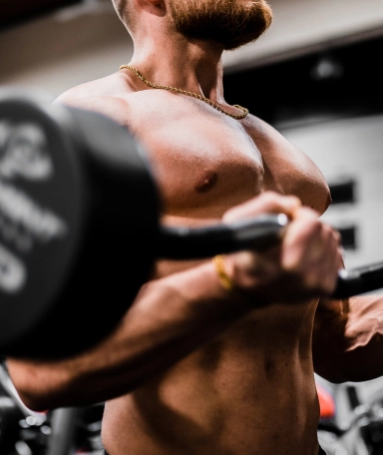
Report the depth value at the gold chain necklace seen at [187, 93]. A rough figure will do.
approx. 123 centimeters

